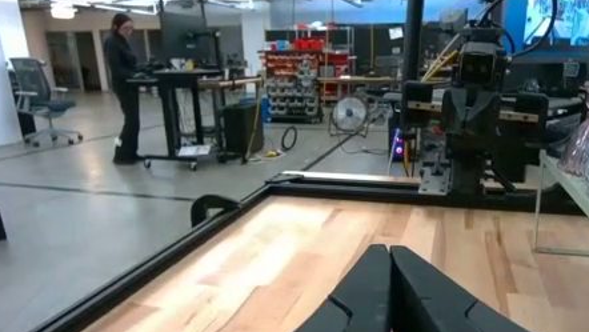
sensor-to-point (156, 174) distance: 320cm.
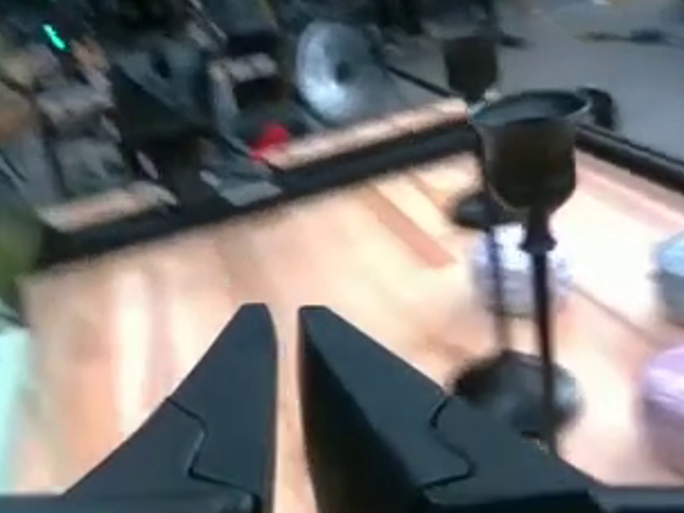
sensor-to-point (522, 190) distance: 22cm.
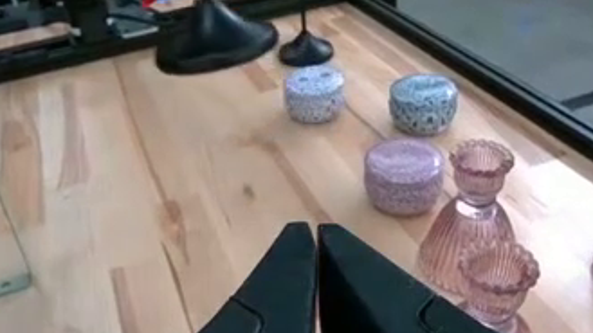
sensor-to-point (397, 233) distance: 46cm.
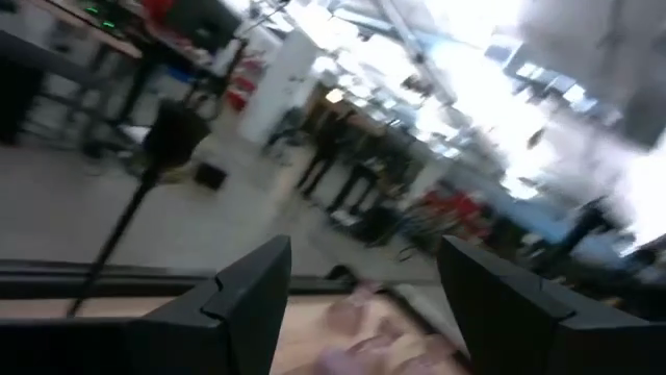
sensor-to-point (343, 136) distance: 416cm.
